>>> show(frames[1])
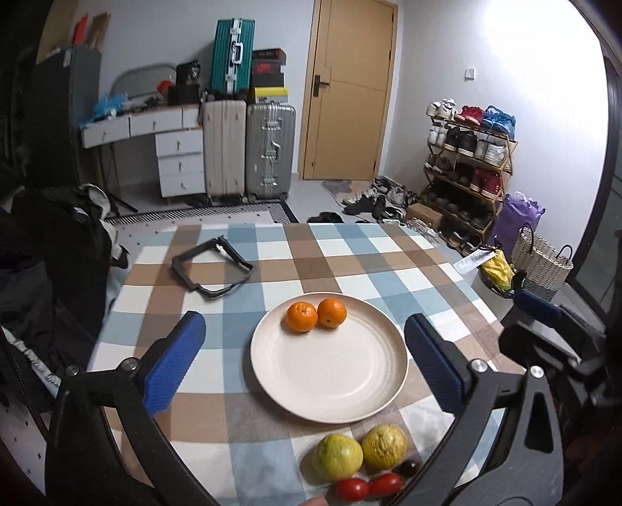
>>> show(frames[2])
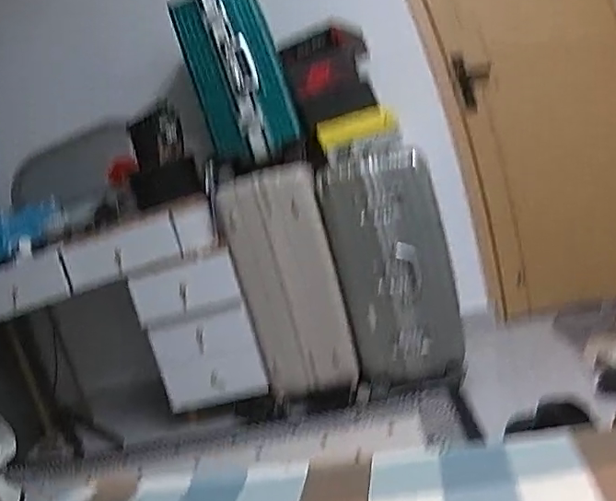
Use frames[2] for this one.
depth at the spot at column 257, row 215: 66.8 in
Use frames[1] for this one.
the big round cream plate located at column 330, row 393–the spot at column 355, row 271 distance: 9.8 in
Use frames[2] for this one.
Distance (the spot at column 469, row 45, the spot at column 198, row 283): 54.5 in
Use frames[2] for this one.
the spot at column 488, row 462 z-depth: 18.2 in
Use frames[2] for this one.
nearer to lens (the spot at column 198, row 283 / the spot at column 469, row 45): the spot at column 198, row 283
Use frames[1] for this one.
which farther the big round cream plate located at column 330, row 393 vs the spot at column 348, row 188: the spot at column 348, row 188
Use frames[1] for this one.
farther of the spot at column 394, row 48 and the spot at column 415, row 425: the spot at column 394, row 48
